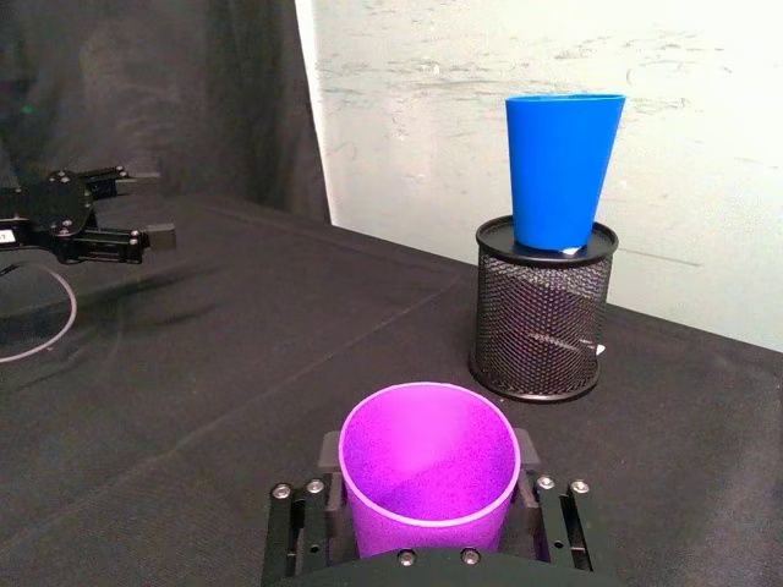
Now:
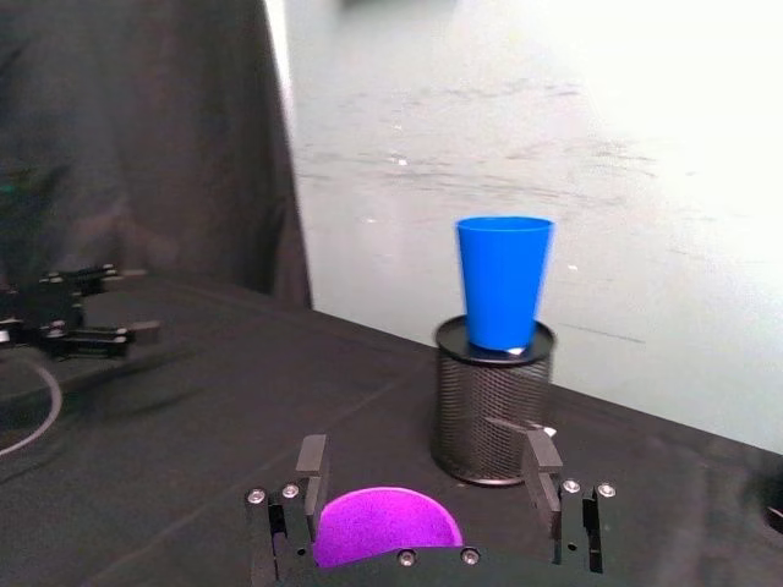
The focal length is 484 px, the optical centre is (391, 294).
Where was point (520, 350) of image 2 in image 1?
[576, 250]
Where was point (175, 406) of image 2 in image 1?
[198, 319]
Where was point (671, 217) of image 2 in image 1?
[745, 119]
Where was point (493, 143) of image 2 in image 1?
[540, 42]
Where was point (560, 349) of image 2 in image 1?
hidden
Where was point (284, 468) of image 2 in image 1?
[312, 380]
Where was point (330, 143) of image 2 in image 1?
[358, 52]
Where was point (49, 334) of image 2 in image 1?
[58, 233]
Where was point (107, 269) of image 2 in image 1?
[118, 171]
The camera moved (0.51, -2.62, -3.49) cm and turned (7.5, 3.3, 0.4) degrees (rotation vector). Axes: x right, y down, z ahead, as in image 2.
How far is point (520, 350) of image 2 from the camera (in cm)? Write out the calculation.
Match in image 1: (576, 250)
Lens distortion: small
Without the rotation = (576, 250) rotated by (-7.5, -3.3, -0.4) degrees = (544, 313)
Disparity in y = 313 - 350 = -37 px
Pixels from centre = 313 - 294 = 19 px
Depth = (focal length · move down - pixels from centre · move ahead) / disparity = (484 · (-2.62) - 19 · (-3.49)) / (-37) = (-1268.08 - (-66.31)) / (-37) = -1201.77 / (-37) = 32.5 cm
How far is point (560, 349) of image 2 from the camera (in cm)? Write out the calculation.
Match in image 1: hidden, so can't triangulate
Depth by eye ≈ 75.3 cm
